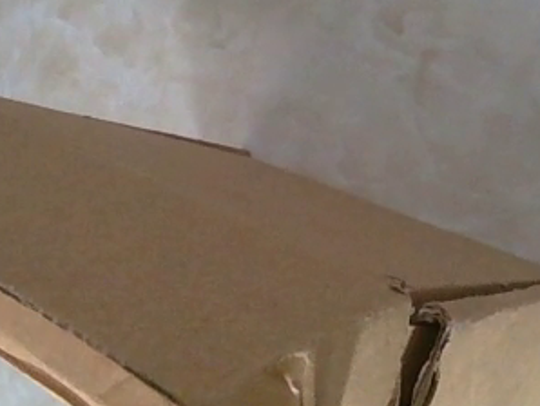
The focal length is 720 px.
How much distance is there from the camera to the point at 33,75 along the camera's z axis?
0.398 metres

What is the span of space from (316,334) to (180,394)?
0.073ft

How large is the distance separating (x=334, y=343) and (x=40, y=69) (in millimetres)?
347

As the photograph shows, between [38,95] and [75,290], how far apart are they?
33.3 centimetres

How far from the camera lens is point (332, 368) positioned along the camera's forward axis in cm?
9.0

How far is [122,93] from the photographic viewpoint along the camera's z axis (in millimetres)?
360

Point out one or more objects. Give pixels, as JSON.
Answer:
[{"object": "paper box", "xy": [109, 227]}]

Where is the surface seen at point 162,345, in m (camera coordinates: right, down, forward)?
(-0.012, 0.015, 0.077)

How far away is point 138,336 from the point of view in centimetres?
7.8

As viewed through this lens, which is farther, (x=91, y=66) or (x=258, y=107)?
(x=91, y=66)

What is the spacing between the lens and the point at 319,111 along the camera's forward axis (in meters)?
0.296

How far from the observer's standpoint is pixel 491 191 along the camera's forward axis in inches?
10.07

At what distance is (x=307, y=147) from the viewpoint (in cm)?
29.9

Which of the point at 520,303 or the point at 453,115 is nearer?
the point at 520,303

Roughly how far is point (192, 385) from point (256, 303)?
0.023m

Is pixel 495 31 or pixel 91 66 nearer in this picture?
pixel 495 31

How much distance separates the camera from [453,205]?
263 millimetres

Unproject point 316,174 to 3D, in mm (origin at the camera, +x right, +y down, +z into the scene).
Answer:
(19, -12, 296)
